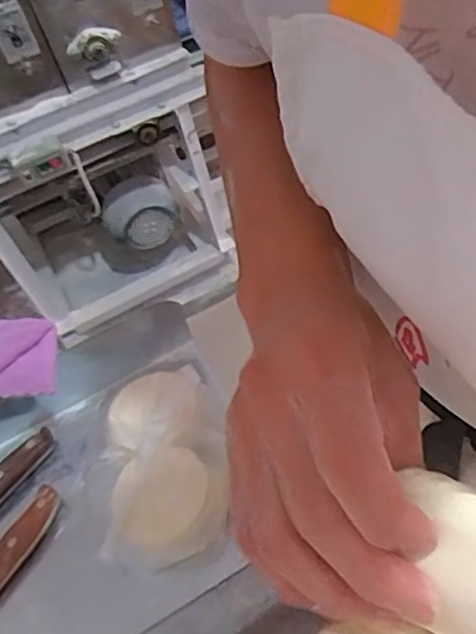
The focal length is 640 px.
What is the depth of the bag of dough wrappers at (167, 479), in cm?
60.4
